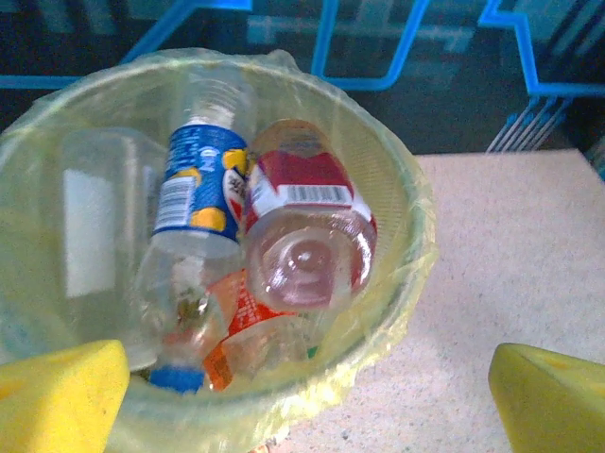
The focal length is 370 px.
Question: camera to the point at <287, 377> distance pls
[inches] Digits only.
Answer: 7.0

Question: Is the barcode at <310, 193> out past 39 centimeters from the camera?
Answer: No.

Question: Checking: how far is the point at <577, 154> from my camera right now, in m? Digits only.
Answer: 0.772

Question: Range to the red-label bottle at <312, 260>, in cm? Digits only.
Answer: 18.4

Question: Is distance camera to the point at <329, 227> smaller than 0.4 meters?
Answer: Yes.

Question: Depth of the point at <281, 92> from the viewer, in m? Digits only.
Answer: 0.312

